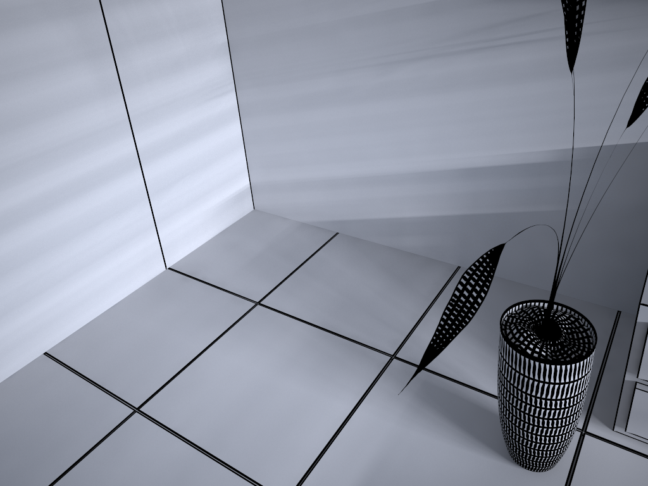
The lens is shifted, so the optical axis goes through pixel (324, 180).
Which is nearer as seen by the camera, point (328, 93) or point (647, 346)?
point (647, 346)

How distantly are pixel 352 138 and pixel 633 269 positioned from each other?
1.15 metres

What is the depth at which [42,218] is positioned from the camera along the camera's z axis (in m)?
1.95

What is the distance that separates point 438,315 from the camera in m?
2.07

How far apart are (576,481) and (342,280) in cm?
110

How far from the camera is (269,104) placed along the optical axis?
8.41 ft

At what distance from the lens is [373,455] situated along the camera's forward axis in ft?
5.14

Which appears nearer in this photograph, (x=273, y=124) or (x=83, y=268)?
(x=83, y=268)

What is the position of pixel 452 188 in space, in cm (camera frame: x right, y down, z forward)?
(50, 3, 220)

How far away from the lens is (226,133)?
265cm

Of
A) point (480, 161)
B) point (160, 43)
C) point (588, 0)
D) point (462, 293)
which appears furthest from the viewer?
point (160, 43)

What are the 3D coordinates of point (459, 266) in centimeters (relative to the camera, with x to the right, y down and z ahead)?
(57, 36, 233)

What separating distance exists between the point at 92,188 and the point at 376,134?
113 centimetres

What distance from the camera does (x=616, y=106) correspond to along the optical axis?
68.5 inches

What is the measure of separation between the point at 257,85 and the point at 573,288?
1564 millimetres

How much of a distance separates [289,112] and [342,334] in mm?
1019

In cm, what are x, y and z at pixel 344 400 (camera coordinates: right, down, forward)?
(6, 69, 175)

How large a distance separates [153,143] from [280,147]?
0.60 meters

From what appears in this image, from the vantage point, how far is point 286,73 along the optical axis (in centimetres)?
243

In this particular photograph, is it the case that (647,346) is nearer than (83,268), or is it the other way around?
(647,346)

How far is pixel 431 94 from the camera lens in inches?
81.9

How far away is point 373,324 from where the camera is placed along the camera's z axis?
205 centimetres

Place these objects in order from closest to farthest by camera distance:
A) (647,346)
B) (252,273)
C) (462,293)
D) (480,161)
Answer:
(462,293) < (647,346) < (480,161) < (252,273)
